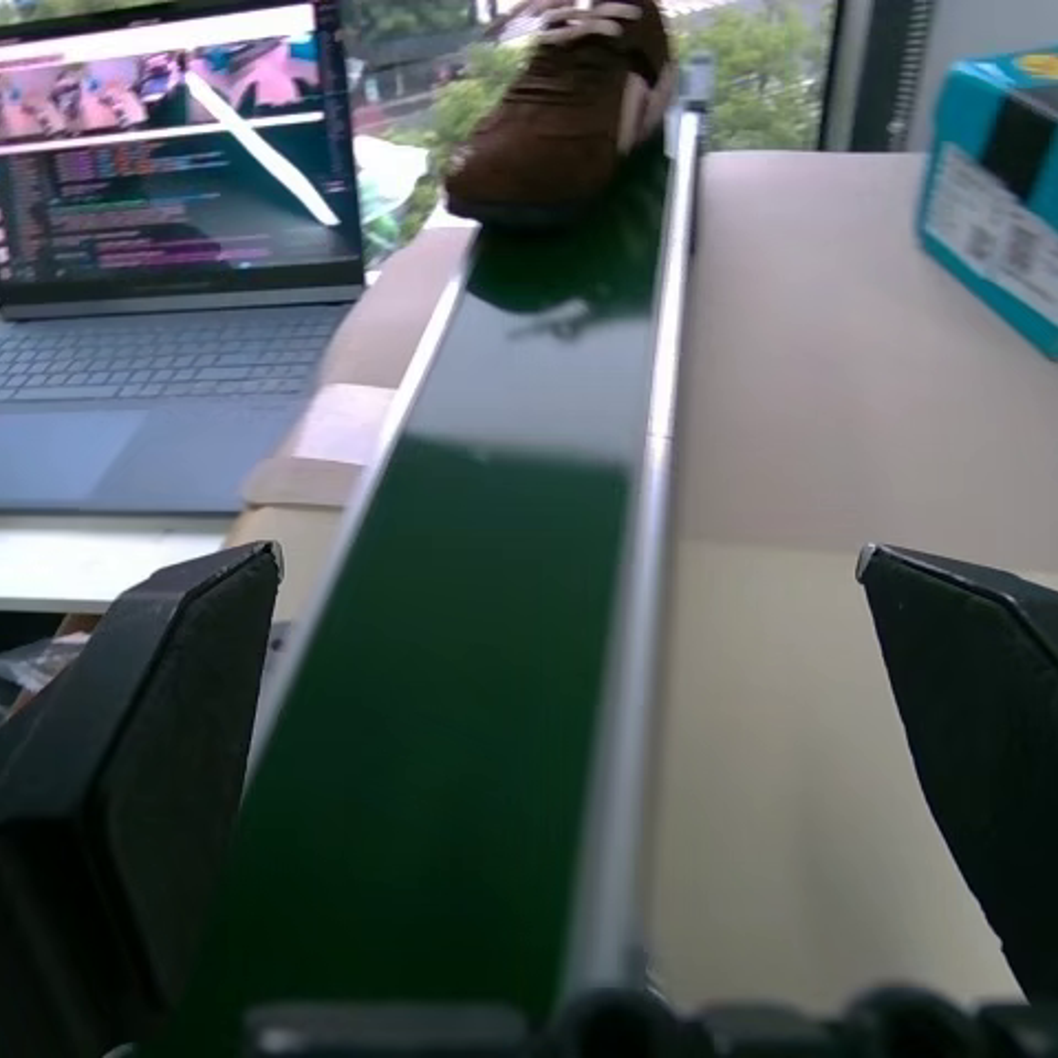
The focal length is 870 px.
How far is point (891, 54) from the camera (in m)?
0.668
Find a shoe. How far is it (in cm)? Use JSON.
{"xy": [558, 100], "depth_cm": 36.7}
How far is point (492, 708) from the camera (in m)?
0.198
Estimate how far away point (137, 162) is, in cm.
64.2
